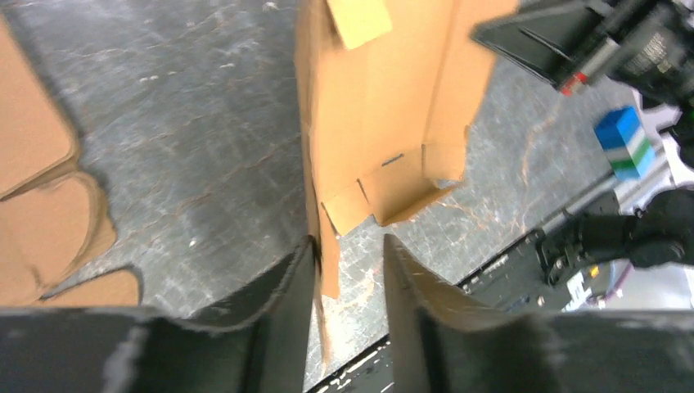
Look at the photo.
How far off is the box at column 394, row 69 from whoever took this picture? Roughly 28.1 cm from the viewpoint.
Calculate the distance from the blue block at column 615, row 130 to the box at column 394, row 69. About 43.5 cm apart.
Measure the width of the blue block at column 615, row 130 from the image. Approximately 7.0 cm.
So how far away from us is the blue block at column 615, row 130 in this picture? About 52.4 cm.
